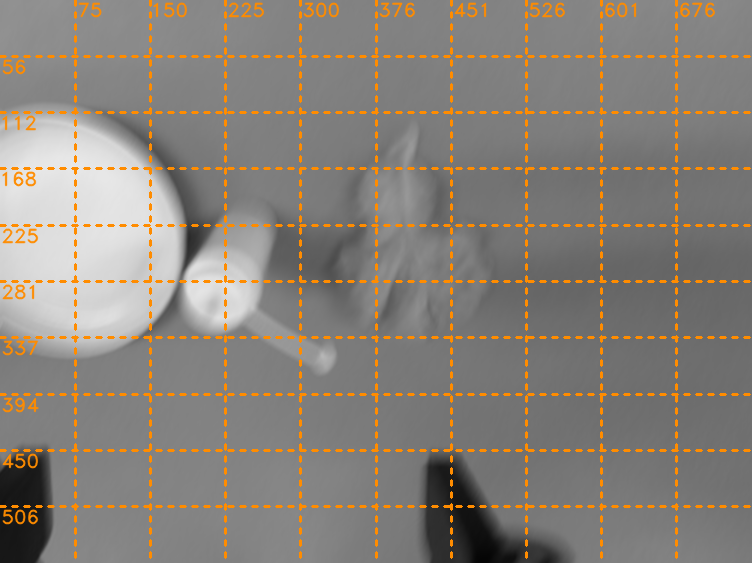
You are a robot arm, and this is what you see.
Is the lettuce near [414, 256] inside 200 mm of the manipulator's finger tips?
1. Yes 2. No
2. No
